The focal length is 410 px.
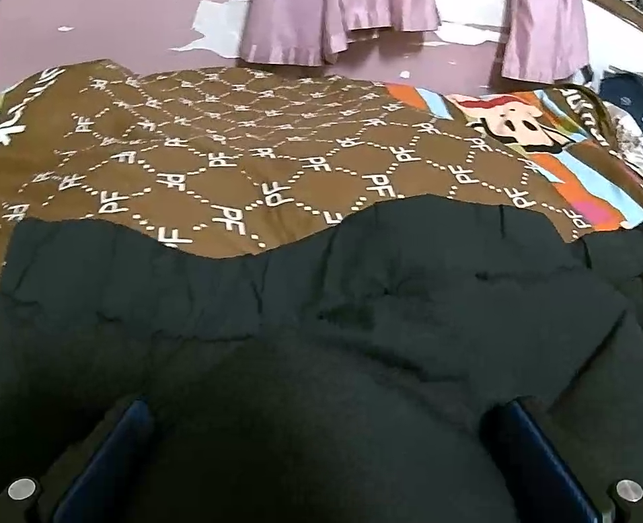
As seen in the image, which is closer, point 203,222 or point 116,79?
point 203,222

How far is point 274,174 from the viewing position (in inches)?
16.62

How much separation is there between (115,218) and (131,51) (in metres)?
0.783

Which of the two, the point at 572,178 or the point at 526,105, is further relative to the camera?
the point at 526,105

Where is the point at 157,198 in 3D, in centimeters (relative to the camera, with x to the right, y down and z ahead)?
(-14.4, -5.7, 34.0)

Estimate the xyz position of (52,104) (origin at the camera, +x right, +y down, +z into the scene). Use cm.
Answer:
(-44.5, -26.5, 53.9)

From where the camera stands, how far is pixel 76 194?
325mm

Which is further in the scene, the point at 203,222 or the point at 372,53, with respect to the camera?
the point at 372,53

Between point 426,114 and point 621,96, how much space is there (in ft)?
3.543

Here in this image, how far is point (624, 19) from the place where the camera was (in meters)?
1.049

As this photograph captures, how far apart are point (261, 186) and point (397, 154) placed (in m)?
0.165

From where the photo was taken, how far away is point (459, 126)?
1.710ft

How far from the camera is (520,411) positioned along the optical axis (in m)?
0.095

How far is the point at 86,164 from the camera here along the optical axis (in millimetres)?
375

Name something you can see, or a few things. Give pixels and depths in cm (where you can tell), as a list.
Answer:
- dark padded jacket (307, 314)
- bed (251, 179): 41.0 cm

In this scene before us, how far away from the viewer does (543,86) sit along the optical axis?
1.073m

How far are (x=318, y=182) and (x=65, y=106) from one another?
18.26 inches

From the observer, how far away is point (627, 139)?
92.4 centimetres
